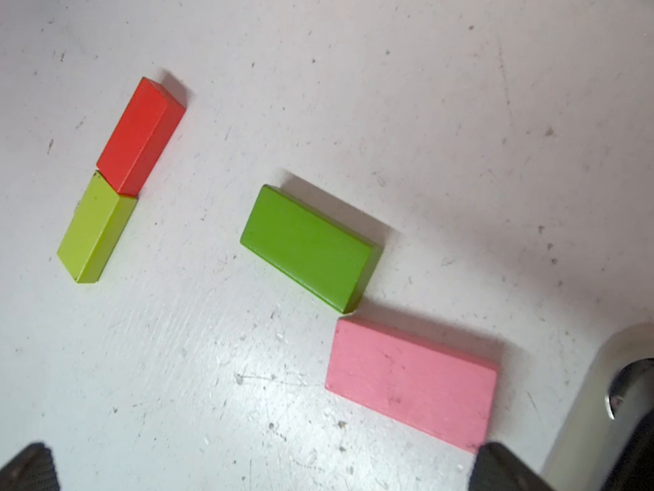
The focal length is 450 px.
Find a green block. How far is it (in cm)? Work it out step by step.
Position in the image: (292, 237)
Edge pixels: (249, 217), (365, 283)
Apparent span = √((365 - 249)² + (283 - 217)²) = 133 px
True span ≈ 6.1 cm
Distance = focal length · true span / apparent span = 450 · 6.1 / 133 = 20.6 cm
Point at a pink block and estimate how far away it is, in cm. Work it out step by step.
Position in the image: (422, 383)
Edge pixels: (331, 357), (490, 409)
Apparent span = √((490 - 331)² + (409 - 357)²) = 167 px
True span ≈ 6.0 cm
Distance = focal length · true span / apparent span = 450 · 6.0 / 167 = 16.2 cm
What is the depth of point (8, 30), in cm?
37.8
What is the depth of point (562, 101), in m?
0.166
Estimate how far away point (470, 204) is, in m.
0.178
